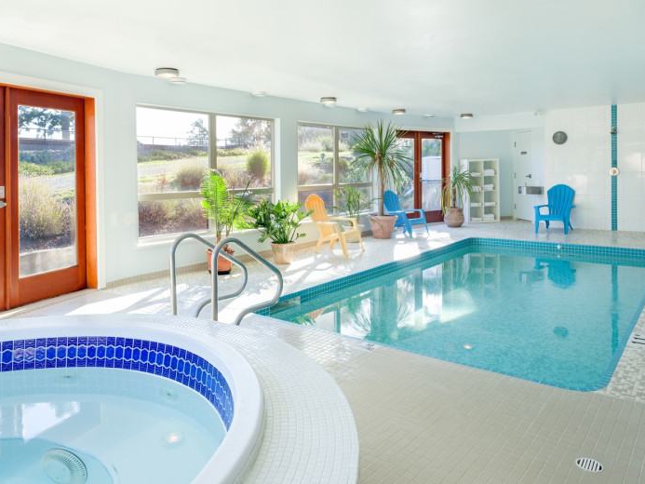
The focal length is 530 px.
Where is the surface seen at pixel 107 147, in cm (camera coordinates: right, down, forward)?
(-231, -102, 567)

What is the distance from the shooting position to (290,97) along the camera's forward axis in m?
7.94

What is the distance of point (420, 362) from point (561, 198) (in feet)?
27.1

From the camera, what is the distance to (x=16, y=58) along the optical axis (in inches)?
186

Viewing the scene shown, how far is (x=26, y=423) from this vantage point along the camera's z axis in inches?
102

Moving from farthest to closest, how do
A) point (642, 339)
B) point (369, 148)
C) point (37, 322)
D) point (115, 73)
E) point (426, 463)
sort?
point (369, 148), point (115, 73), point (642, 339), point (37, 322), point (426, 463)

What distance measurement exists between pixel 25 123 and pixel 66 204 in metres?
0.89

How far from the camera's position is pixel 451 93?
25.9 ft

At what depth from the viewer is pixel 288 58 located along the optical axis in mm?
5344

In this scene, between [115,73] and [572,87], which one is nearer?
[115,73]

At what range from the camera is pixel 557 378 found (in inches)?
133

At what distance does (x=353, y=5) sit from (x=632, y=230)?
8.51m

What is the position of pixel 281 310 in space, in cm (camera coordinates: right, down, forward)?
(-40, 67, 517)

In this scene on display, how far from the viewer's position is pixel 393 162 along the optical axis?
9.15 meters

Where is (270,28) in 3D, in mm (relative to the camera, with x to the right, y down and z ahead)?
(-423, -1733, 4288)

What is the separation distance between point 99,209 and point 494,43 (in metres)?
4.29

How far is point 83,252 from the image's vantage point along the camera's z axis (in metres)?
5.67

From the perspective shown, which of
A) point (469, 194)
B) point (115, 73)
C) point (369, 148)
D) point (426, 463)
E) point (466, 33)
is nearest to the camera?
point (426, 463)

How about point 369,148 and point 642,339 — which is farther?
point 369,148

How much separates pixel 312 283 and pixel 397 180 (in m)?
4.44

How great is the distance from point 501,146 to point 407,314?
8.50 metres

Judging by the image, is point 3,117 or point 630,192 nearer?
point 3,117

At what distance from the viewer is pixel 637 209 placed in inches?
389
